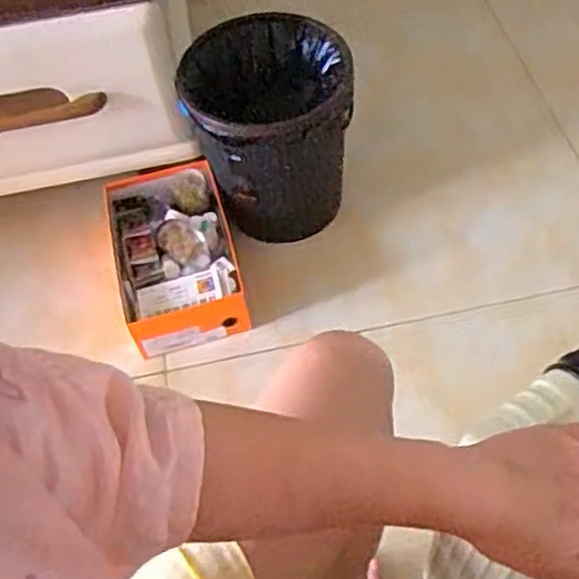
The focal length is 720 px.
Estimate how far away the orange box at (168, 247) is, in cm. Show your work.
Edge pixels: (152, 170), (194, 347)
True size ≈ 29.7 cm
Apparent size = √((194 - 152)² + (347 - 170)²) = 182 px
Distance from the camera = focal length · true size / apparent size = 720 · 29.7 / 182 = 117.5 cm
